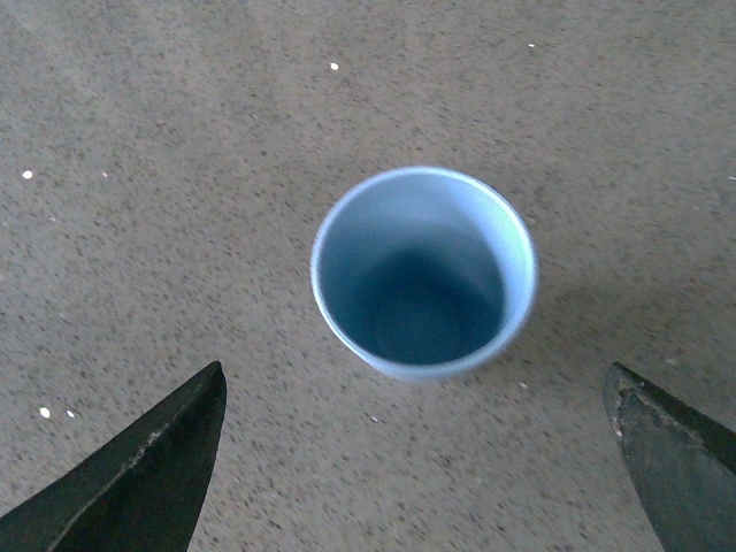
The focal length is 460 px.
1. Depth check: which is nearer the camera, the spot at pixel (694, 483) or the spot at pixel (260, 307)? Return JSON.
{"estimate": "spot at pixel (694, 483)"}
2. Depth check: which is nearer the camera, the spot at pixel (587, 408) or the spot at pixel (326, 69)? Return JSON.
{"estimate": "spot at pixel (587, 408)"}
3. Depth check: which is nearer the camera, the spot at pixel (206, 148) or the spot at pixel (698, 519)? Return JSON.
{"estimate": "spot at pixel (698, 519)"}
